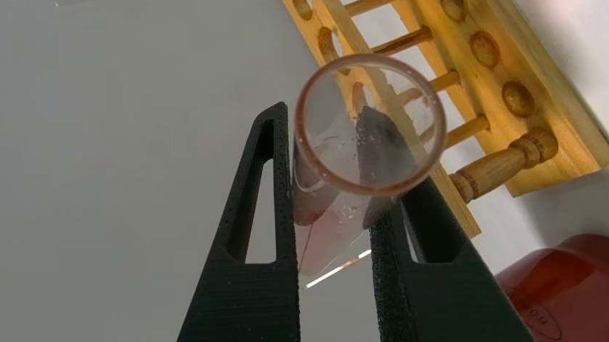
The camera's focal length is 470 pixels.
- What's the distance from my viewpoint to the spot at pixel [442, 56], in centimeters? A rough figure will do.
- 26 cm
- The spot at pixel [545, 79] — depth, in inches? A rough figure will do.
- 8 in
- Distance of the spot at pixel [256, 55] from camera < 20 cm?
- no
